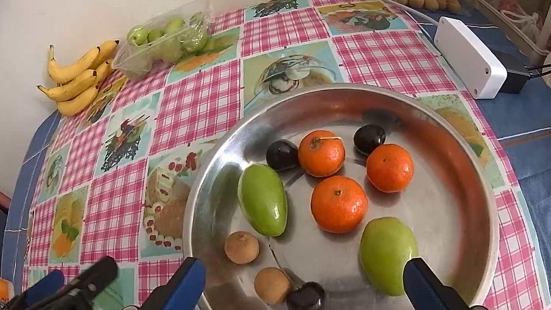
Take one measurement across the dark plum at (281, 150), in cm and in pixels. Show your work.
Physical size ~ 2.4 cm
Endpoints: (280, 139), (283, 169)
Size in the image = sqrt((283 - 280)**2 + (169 - 139)**2) = 30 px
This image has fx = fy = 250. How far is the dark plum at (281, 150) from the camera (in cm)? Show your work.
Depth = focal length * physical size / size in the image = 250 * 2.4 / 30 = 20.0 cm
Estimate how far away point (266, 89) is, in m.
0.26
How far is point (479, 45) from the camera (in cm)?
18.8
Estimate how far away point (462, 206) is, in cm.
16.2
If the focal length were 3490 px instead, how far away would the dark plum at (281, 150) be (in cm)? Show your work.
Depth = focal length * physical size / size in the image = 3490 * 2.4 / 30 = 279.2 cm
